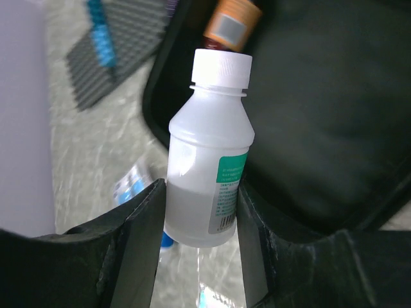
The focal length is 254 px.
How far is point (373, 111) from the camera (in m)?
0.228
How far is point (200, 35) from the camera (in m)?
0.286
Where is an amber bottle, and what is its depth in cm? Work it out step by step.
Pixel: (228, 22)
Endpoints: (212, 16), (249, 34)
Apparent size = √((249 - 212)² + (34 - 16)²) = 41 px
Real size ≈ 4.5 cm
Distance from the camera = focal length × real size / apparent size = 254 × 4.5 / 41 = 27.9 cm
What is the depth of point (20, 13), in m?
0.628
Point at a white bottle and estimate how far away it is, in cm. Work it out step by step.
Pixel: (209, 173)
Endpoints: (205, 247), (215, 50)
Apparent size = √((215 - 205)² + (247 - 50)²) = 197 px
Real size ≈ 9.8 cm
Distance from the camera = focal length × real size / apparent size = 254 × 9.8 / 197 = 12.6 cm
